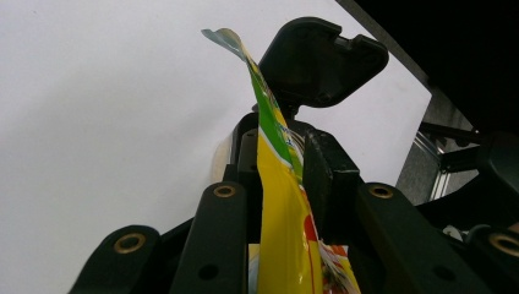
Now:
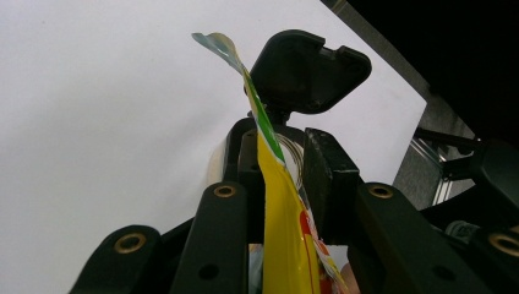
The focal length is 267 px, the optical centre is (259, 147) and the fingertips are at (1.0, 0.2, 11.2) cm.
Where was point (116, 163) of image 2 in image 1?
[116, 161]
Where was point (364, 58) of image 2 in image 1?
[381, 47]
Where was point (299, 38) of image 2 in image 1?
[314, 26]
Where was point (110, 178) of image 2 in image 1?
[110, 176]
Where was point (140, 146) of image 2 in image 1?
[141, 143]
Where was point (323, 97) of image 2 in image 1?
[334, 89]
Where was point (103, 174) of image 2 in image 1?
[102, 172]
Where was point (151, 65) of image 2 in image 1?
[150, 57]
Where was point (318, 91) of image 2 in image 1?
[329, 83]
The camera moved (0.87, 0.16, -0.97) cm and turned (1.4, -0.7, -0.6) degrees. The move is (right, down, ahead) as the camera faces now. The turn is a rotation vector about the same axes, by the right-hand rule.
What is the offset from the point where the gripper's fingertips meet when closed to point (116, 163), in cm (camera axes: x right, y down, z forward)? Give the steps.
In image 1: (116, 161)
Lens distortion: small
Corrected for the turn = (116, 161) rotated by (-1.4, 0.7, 0.6) degrees = (120, 166)
Shift in x = 120 - 116 = 4 px, too small to triangulate
Depth by eye ≈ 24.5 cm
Right of the camera = (x - centre x) · depth / focal length = (116 - 259) · 24.5 / 267 = -13.1 cm
Down from the camera = (y - centre y) · depth / focal length = (163 - 147) · 24.5 / 267 = 1.5 cm
From the fingertips = (right, down, depth) - fingertips = (-13.1, 1.5, 24.5) - (1.0, 0.2, 11.2) = (-14.1, 1.3, 13.3) cm
Would closing now pinch that exact spot? no
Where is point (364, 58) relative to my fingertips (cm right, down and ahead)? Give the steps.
In image 1: (381, 47)
Lens distortion: small
Corrected for the turn = (381, 47) rotated by (-1.4, 0.7, 0.6) degrees = (385, 55)
Shift in x = 385 - 364 = 21 px
Pixels from centre = 385 - 259 = 126 px
Depth = (focal length · move right - pixels from centre · move ahead) / shift = (267 · 0.87 - 126 · (-0.97)) / 21 = (232.29 - (-122.22)) / 21 = 354.51 / 21 = 16.9 cm
Right of the camera = (x - centre x) · depth / focal length = (364 - 259) · 16.9 / 267 = 6.6 cm
Down from the camera = (y - centre y) · depth / focal length = (58 - 147) · 16.9 / 267 = -5.6 cm
From the fingertips = (right, down, depth) - fingertips = (6.6, -5.6, 16.9) - (1.0, 0.2, 11.2) = (5.6, -5.8, 5.7) cm
Would closing now pinch that exact spot? no
